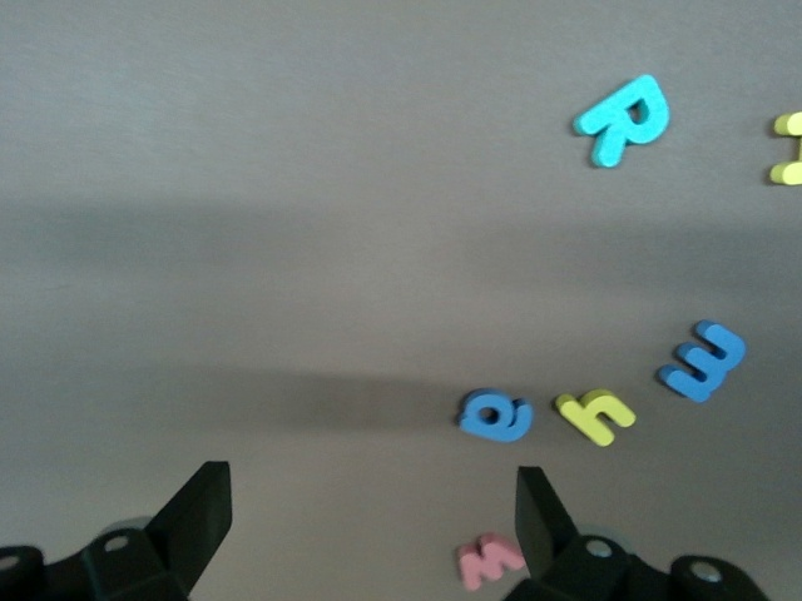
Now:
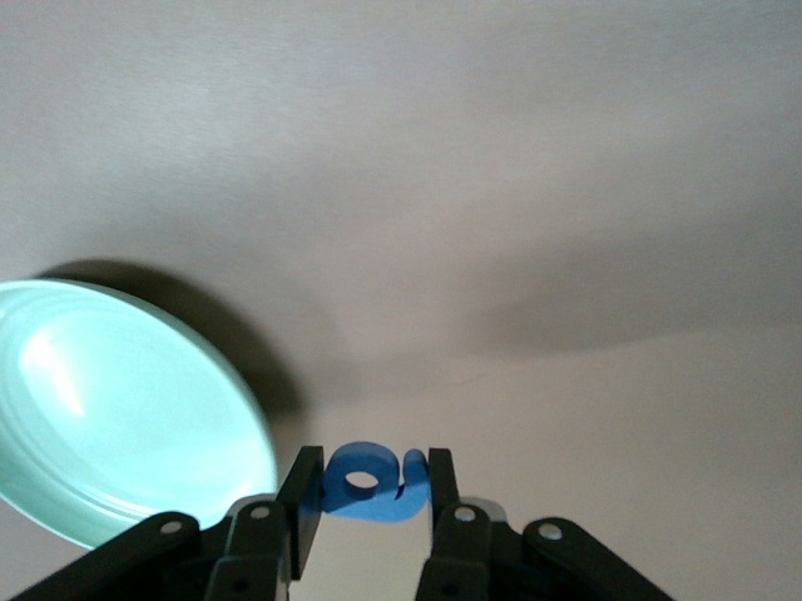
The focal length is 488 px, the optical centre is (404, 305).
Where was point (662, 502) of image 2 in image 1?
[237, 482]
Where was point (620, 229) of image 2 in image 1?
[211, 166]
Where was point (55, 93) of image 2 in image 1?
out of view
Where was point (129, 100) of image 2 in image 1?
out of view
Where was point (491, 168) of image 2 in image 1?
[98, 65]
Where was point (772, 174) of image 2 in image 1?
[341, 154]
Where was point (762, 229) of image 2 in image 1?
[332, 205]
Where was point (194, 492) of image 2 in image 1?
out of view
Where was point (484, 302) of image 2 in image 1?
[77, 204]
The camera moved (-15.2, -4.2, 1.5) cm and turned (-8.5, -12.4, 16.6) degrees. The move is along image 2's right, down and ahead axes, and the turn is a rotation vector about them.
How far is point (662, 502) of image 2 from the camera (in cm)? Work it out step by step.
Same point in image 1: (237, 482)
Lens distortion: small
With the camera's turn undone = (237, 482) rotated by (8.5, 12.4, -16.6) degrees = (394, 421)
Shift in x = 394 − 662 = -268 px
Pixels from centre = 394 − 404 = -10 px
Depth = (focal length × move right − pixels from centre × move ahead) / shift = (488 × (-15.2) − (-10) × 1.5) / (-268) = (-7417.6 − (-15)) / (-268) = -7402.6 / (-268) = 27.6 cm
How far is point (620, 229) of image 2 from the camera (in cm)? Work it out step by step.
Same point in image 1: (211, 166)
Lens distortion: small
With the camera's turn undone = (211, 166) rotated by (8.5, 12.4, -16.6) degrees = (278, 143)
Shift in x = 278 − 620 = -342 px
Pixels from centre = 278 − 404 = -126 px
Depth = (focal length × move right − pixels from centre × move ahead) / shift = (488 × (-15.2) − (-126) × 1.5) / (-342) = (-7417.6 − (-189)) / (-342) = -7228.6 / (-342) = 21.1 cm
